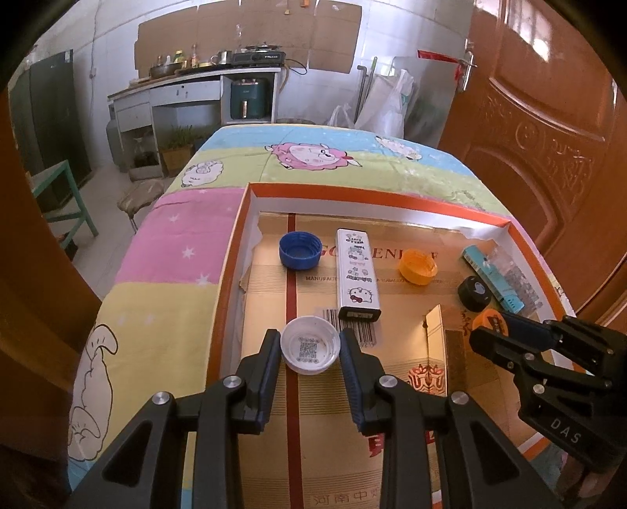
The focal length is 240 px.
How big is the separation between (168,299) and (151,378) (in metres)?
0.06

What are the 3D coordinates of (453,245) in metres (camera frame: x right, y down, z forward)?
(0.144, -0.029, 0.212)

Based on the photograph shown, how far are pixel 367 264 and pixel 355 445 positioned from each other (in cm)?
11.4

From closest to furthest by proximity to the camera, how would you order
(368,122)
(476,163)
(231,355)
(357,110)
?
(231,355)
(476,163)
(368,122)
(357,110)

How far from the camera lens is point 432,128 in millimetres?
1122

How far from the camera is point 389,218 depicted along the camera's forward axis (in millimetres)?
214

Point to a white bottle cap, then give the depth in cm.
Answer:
(310,350), 12.2 cm

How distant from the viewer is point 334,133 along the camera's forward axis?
399 mm

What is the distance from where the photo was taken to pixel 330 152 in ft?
1.07

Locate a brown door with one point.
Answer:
[549, 117]

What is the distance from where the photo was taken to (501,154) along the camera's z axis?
0.50 m

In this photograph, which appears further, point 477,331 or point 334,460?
point 477,331

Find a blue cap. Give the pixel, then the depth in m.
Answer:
(299, 250), 0.170 m

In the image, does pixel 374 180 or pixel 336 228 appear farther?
pixel 374 180

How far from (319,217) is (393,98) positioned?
124.3 cm

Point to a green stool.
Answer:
(73,185)

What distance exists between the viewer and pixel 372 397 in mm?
73

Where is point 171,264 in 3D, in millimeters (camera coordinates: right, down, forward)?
(-106, -7, 160)

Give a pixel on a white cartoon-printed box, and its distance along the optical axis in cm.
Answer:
(357,274), 15.3 cm

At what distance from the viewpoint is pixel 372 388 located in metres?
0.08

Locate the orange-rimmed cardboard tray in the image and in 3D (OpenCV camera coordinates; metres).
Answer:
(352, 190), at (0.035, -0.071, 0.193)

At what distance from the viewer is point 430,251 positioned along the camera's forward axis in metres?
0.20

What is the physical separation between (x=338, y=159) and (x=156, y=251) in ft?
0.86
